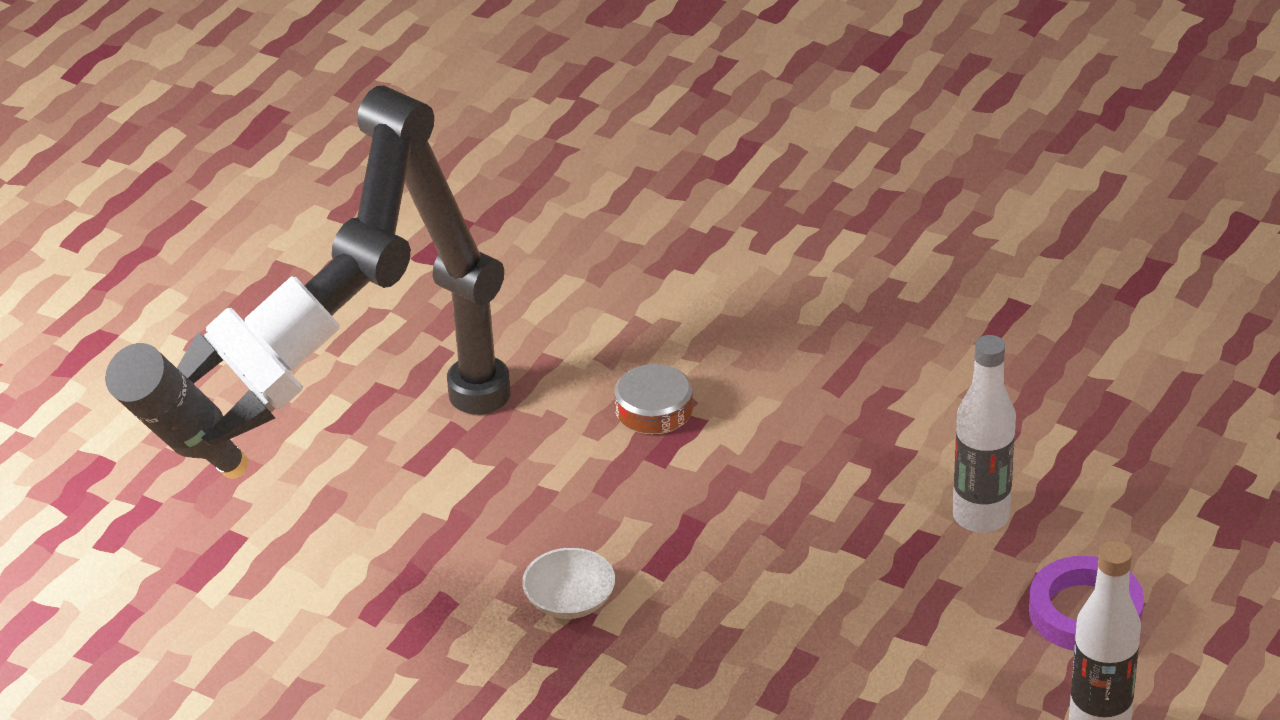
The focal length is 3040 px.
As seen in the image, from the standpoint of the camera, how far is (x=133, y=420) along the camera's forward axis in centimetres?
334.6

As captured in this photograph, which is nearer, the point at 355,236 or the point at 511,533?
the point at 355,236

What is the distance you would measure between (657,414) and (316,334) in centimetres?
48.8

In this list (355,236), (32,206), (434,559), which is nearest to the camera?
(355,236)

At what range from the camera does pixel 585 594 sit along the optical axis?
3.11 m

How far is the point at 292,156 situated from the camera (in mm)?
3708

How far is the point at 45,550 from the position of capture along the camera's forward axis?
125.72 inches

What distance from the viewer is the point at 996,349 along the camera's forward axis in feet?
9.95

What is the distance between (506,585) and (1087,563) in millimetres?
595

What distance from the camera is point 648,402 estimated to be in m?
3.29

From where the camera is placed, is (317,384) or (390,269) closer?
(390,269)

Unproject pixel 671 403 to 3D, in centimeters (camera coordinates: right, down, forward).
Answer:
(3.4, 4.7, 328.3)

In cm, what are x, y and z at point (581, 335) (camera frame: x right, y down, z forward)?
(-6.6, -2.8, 343.0)

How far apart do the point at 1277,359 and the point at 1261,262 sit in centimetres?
17.1

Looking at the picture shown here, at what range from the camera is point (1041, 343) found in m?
3.39

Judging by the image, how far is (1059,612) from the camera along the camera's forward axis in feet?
9.97

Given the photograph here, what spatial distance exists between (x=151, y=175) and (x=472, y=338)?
617 mm
